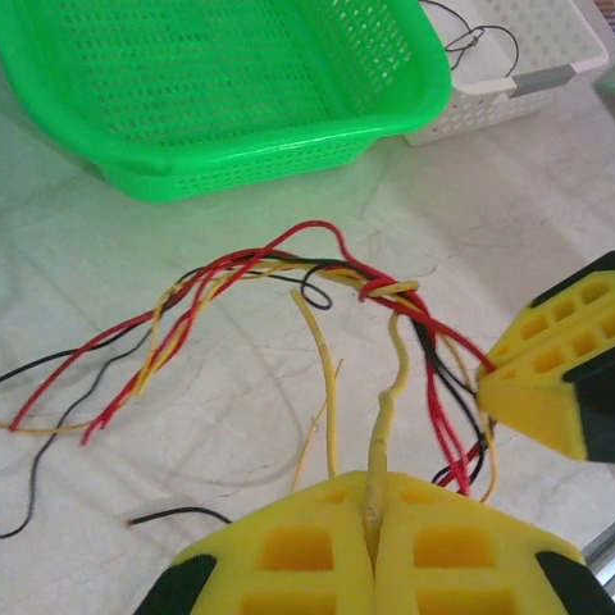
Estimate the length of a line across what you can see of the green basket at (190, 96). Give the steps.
Physical size: about 24.2 cm
Edge pixels: (22, 100), (446, 100)
Size in pixels = 446 - 22 = 424 px
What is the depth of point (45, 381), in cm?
27.5
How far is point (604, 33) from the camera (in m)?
0.646
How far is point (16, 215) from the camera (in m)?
0.302
